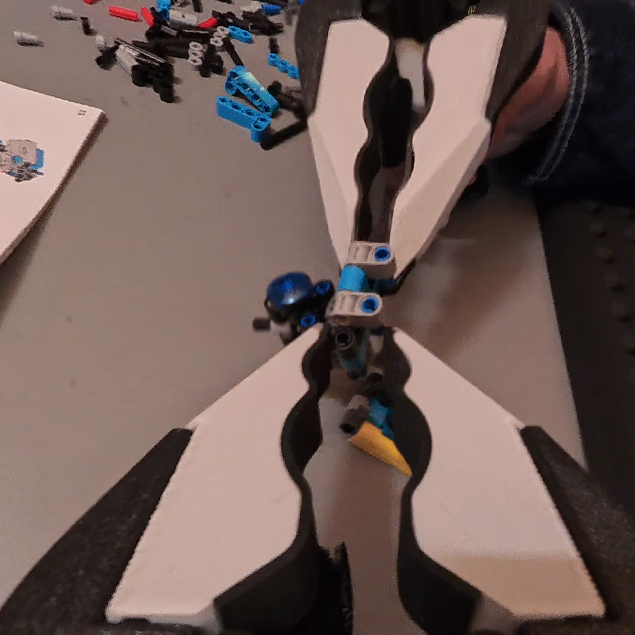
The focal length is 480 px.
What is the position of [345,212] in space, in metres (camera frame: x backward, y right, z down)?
(-0.169, 0.011, -0.034)

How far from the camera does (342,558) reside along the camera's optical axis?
162mm

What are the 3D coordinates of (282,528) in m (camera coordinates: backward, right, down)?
(-0.071, -0.005, 0.033)

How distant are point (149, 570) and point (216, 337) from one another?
0.149 m

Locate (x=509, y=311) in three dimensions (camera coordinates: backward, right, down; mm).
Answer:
(-258, 107, -2)

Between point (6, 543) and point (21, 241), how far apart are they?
0.124 metres

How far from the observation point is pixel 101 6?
13.28 inches

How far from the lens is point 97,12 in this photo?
1.089 ft

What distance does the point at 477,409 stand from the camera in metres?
0.095

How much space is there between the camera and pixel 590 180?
0.283 metres

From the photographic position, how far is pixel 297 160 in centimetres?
29.2

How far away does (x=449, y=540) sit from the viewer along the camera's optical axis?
6.7 centimetres

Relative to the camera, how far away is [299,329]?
16.7cm

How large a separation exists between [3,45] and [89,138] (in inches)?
3.16

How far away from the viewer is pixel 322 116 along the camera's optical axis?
18.5 cm
